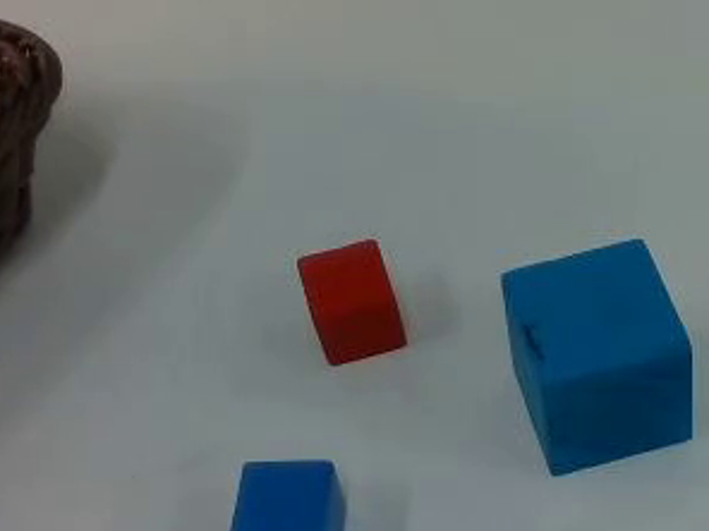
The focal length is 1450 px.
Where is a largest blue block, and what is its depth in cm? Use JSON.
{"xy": [597, 357], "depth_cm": 44.0}
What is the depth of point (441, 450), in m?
0.483
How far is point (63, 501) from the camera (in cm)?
48.1
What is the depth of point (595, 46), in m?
0.618
